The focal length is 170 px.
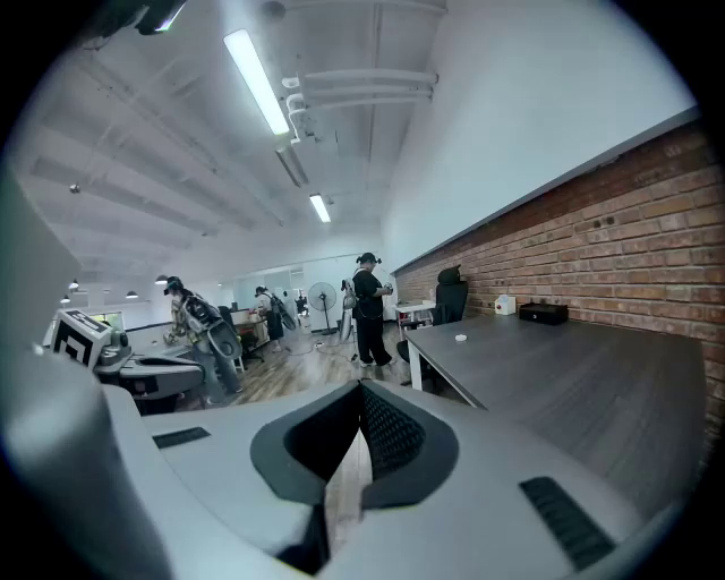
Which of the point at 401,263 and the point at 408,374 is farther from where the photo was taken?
the point at 401,263

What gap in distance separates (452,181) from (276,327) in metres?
3.711

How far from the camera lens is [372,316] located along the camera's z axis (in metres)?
2.111

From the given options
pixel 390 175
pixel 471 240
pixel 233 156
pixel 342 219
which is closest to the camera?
pixel 471 240

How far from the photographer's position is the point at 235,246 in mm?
4210

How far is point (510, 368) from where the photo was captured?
41.1 centimetres

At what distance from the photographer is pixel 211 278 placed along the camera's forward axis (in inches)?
162.31

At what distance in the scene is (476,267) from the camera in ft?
4.518

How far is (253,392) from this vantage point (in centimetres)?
177.3

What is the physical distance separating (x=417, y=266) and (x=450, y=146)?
6.449 ft

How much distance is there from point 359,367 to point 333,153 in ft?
9.341

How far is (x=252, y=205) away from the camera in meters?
3.279

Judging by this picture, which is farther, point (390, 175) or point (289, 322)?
point (289, 322)

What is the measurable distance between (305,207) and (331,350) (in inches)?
132.26

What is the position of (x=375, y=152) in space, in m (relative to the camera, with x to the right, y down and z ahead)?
(0.190, -2.155, 2.190)

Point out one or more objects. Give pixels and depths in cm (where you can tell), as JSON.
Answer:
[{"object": "black box", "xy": [544, 314]}, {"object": "standing fan", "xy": [322, 297], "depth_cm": 437.1}, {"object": "white box", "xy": [504, 304], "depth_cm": 97.7}, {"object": "person", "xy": [369, 306], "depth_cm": 210.2}, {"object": "dark office chair", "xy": [452, 297], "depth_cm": 150.3}]

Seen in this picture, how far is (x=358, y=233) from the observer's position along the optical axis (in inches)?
181.06

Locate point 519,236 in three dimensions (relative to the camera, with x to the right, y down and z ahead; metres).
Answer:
(1.023, -0.372, 0.861)
